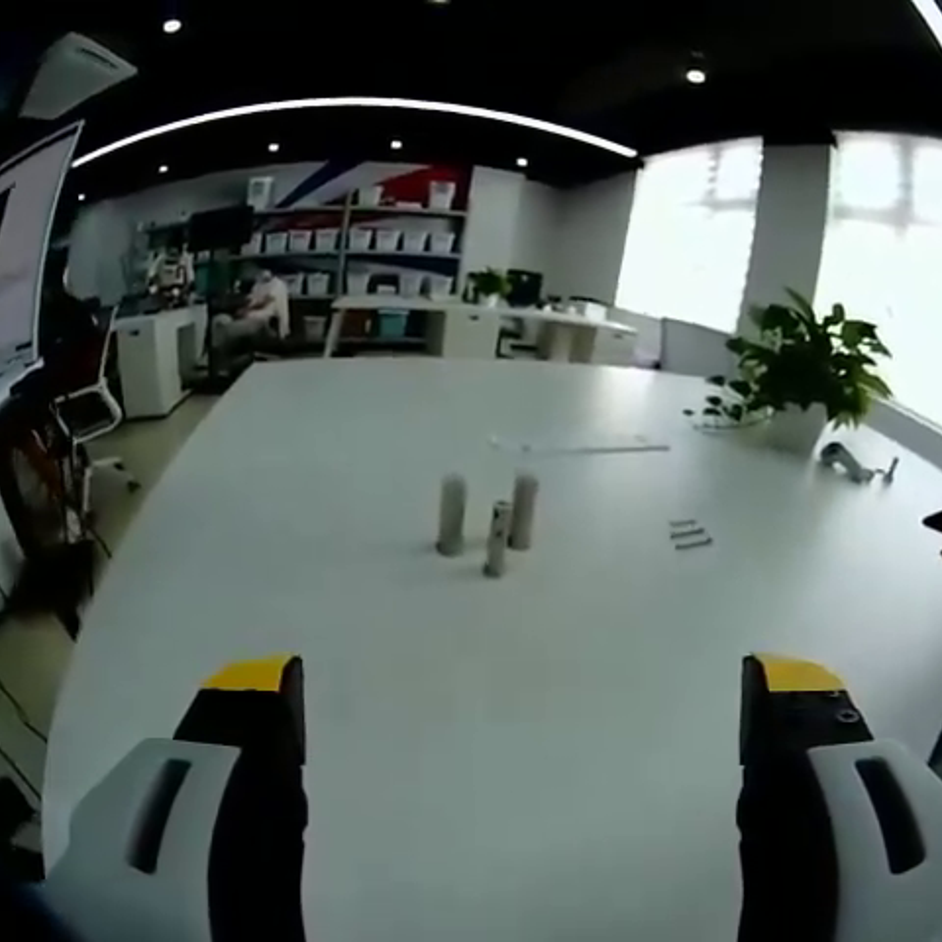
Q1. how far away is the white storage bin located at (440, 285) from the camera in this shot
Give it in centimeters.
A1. 456.6 centimetres

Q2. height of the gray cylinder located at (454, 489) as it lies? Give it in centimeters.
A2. 6.3 centimetres

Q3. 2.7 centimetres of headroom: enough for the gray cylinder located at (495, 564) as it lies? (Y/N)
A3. N

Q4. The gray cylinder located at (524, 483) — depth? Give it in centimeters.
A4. 34.1 centimetres

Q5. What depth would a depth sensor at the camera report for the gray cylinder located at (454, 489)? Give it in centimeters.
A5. 32.0 centimetres

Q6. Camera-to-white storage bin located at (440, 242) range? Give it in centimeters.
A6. 432.9 centimetres

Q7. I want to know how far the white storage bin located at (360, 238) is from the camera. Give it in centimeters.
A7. 400.6 centimetres

